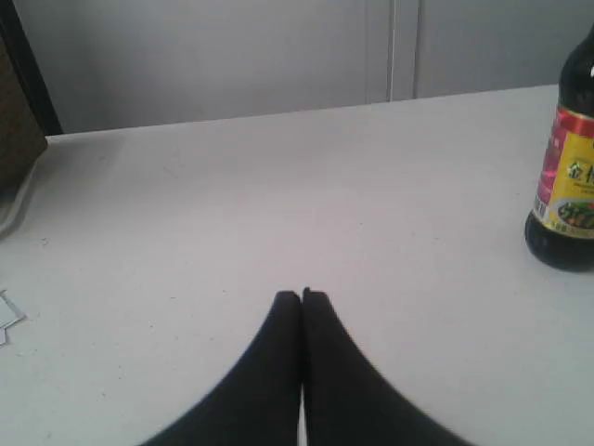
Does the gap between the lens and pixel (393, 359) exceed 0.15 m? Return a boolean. True
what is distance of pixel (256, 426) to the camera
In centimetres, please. 6.3
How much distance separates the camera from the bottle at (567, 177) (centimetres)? 33.2
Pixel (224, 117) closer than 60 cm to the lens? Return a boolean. False
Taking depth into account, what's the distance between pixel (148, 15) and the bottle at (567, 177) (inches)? 34.1
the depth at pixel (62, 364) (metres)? 0.331
